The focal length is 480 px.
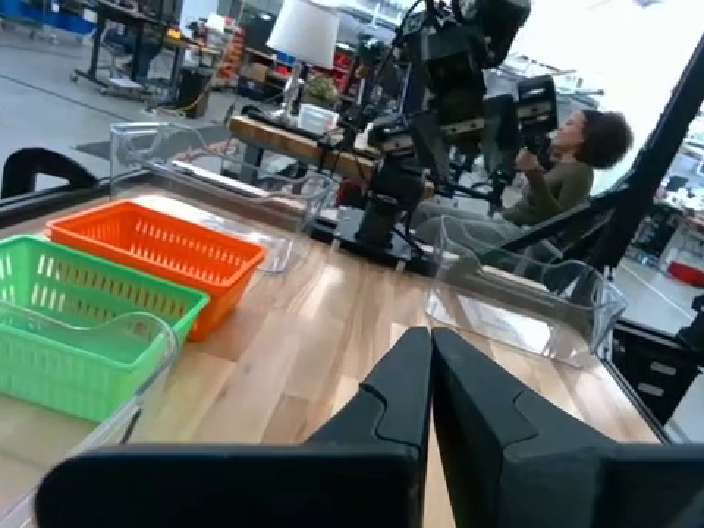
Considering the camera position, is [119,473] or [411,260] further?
[411,260]

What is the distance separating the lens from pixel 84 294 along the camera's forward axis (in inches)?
15.35

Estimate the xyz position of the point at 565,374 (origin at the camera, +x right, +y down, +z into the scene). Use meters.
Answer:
(0.264, 0.137, 0.564)

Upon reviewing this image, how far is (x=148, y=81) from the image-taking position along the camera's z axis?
5330 millimetres

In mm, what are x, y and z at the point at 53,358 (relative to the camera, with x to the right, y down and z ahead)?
(-174, 56, 292)

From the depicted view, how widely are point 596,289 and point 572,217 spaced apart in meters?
0.113

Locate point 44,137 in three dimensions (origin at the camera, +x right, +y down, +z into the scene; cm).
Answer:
(-218.0, -90.5, 356.5)

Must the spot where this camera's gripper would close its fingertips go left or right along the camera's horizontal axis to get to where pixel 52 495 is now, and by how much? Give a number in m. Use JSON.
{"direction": "left", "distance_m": 0.041}

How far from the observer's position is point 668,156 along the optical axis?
643 mm

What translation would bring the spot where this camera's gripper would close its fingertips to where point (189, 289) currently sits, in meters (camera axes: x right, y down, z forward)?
(-0.145, 0.000, 0.274)

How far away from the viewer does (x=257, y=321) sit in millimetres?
474

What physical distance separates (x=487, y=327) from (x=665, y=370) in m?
0.377

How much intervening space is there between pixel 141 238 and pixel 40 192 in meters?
0.161

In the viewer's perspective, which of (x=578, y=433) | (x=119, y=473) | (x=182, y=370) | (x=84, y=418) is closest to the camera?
(x=119, y=473)

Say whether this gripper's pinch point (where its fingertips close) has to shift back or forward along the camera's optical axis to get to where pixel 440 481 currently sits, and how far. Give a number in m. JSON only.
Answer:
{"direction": "forward", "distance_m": 0.231}

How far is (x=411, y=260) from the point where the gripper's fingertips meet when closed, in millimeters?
636

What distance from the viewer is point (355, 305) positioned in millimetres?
570

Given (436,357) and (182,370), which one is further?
(182,370)

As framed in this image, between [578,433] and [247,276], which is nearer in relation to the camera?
[578,433]

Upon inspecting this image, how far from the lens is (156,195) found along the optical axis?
710 millimetres

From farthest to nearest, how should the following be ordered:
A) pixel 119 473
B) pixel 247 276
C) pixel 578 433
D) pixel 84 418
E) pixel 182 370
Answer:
pixel 247 276, pixel 182 370, pixel 84 418, pixel 578 433, pixel 119 473

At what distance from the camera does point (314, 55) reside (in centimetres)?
176.5

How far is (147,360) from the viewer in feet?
0.918

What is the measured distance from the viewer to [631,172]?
0.665 meters

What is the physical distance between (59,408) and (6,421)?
0.083 feet

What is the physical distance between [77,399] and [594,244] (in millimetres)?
700

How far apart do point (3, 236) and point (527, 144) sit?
0.532 metres
